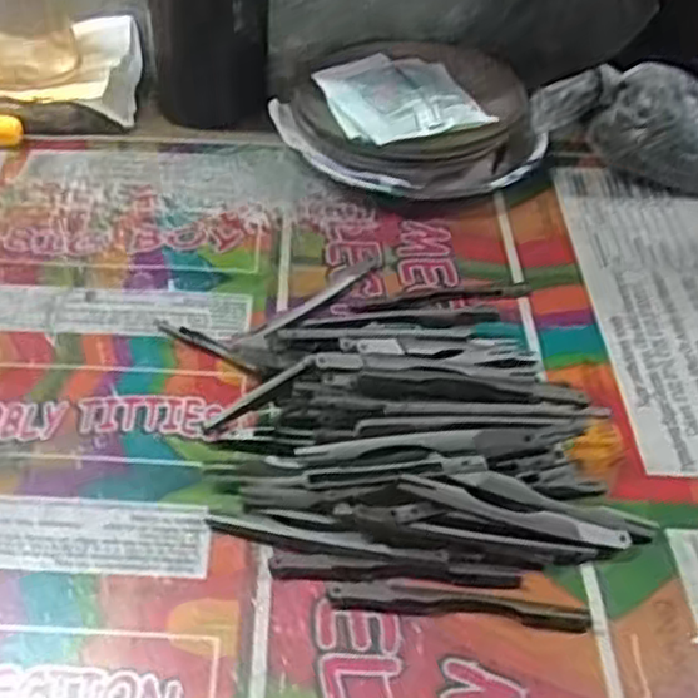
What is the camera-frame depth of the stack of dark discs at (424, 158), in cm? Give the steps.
Opposite edges: (278, 134), (548, 134)
True size across the view ≈ 14.2 cm
Size in pixels = 548 - 278 = 270 px
Focal length ≈ 920 px
Distance from the camera = focal length * true size / size in pixels = 920 * 14.2 / 270 = 48.4 cm
